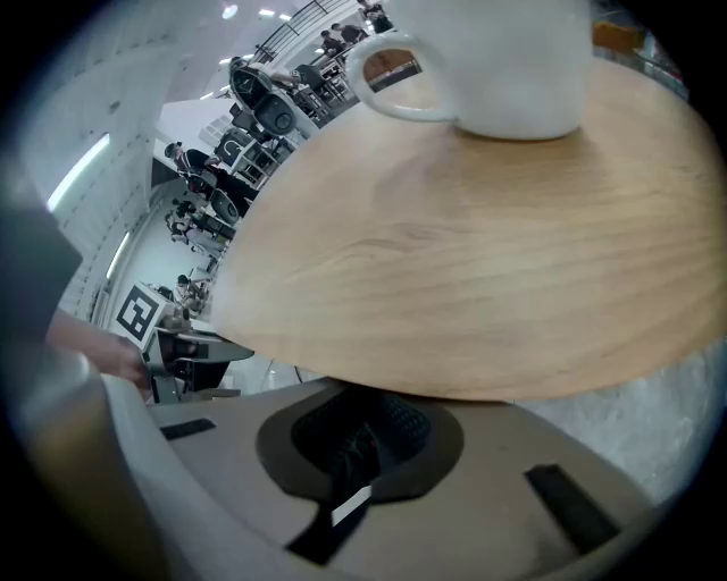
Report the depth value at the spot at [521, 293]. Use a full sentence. The photo places the spot at [521, 293] at a depth of 4.7 centimeters.
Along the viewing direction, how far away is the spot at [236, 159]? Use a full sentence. The photo places the spot at [236, 159] at a depth of 202.3 centimeters.
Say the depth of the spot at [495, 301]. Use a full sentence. The spot at [495, 301] is at a depth of 5.2 centimeters.
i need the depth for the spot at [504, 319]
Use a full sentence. The camera is separated from the spot at [504, 319] by 4.8 centimeters.
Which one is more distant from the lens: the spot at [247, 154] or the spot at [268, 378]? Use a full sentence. Seen from the camera, of the spot at [247, 154] and the spot at [268, 378] the further one is the spot at [247, 154].
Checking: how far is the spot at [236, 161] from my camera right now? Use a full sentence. The spot at [236, 161] sits 203.1 centimeters from the camera.
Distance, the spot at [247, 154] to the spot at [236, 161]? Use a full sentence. The spot at [247, 154] and the spot at [236, 161] are 20.7 centimeters apart.
